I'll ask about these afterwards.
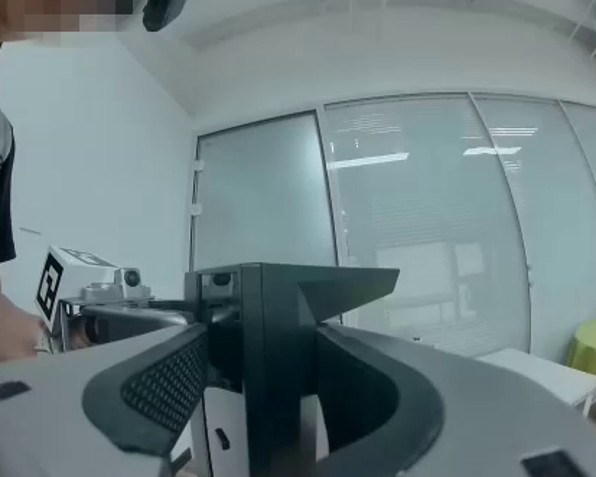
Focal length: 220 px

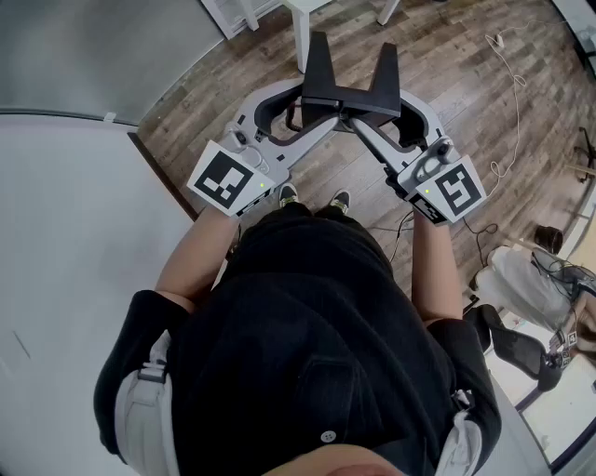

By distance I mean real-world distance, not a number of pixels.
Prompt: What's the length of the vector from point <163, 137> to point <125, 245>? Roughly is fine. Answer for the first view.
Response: 726 mm.

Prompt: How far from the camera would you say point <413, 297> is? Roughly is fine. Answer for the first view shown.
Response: 1088 mm.

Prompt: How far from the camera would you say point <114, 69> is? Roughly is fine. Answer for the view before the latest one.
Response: 666 mm.

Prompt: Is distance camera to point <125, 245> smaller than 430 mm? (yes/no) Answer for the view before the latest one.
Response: No.

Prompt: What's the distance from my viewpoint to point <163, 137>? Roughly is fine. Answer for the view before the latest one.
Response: 1091 mm.

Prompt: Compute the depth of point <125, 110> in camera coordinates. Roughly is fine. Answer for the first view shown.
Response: 785 mm.

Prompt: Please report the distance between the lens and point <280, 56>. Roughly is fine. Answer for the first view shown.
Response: 1434 mm.

